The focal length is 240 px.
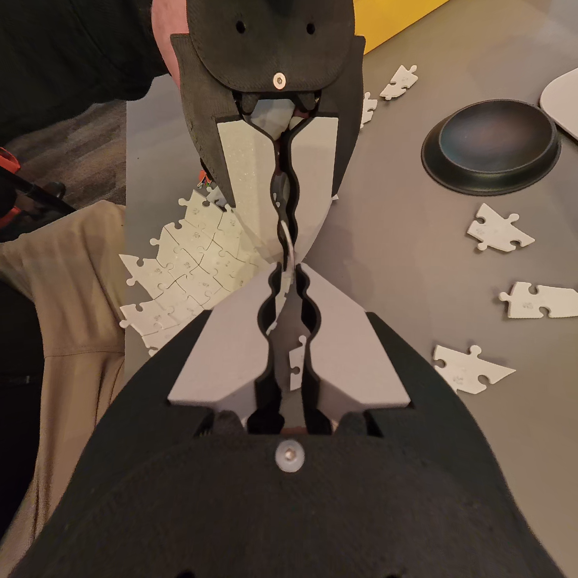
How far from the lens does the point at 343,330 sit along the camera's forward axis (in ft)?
0.283

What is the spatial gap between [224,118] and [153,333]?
0.485 ft

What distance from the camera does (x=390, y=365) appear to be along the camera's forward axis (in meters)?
0.074

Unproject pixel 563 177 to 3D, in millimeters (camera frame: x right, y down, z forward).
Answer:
(195, -79, 172)

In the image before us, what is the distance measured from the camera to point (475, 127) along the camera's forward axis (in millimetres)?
190

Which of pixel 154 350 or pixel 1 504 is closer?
pixel 154 350

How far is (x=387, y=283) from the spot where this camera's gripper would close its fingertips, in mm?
80

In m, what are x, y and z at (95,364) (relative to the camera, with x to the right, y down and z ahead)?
(-0.224, 0.087, 0.281)

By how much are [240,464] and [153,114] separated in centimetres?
45.4

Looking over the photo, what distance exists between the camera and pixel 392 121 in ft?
0.757

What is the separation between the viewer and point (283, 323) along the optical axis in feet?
0.639

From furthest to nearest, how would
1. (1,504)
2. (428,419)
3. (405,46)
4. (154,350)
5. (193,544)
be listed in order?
1. (405,46)
2. (1,504)
3. (154,350)
4. (428,419)
5. (193,544)

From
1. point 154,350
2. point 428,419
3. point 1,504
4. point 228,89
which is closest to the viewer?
point 428,419

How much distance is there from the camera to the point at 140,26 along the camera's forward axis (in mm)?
157

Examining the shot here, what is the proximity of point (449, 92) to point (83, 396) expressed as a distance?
472mm

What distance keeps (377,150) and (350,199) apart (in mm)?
56

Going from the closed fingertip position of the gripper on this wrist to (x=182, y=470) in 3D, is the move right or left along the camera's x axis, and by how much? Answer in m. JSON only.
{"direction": "left", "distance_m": 0.021}

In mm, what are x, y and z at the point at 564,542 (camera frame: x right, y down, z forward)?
(134, 123, 118)

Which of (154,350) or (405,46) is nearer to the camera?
(154,350)

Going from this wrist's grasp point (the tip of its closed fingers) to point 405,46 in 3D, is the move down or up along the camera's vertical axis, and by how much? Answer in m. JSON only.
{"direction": "up", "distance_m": 0.242}

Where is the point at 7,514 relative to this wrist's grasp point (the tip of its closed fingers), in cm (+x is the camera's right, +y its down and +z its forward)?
(-24.5, 21.1, 5.8)

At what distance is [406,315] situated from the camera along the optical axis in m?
0.172

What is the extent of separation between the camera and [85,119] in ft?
6.216

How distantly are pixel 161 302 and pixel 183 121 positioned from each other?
0.269m

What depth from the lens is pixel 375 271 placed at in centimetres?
18.8

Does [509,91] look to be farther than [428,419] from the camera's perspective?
Yes

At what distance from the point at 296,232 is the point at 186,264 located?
109mm
